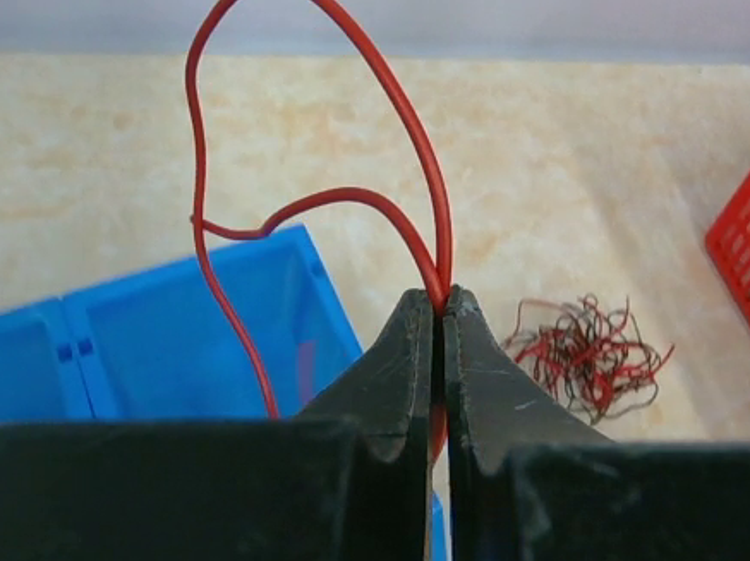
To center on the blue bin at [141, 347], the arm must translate left.
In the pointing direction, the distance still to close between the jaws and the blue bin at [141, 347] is 14 centimeters.
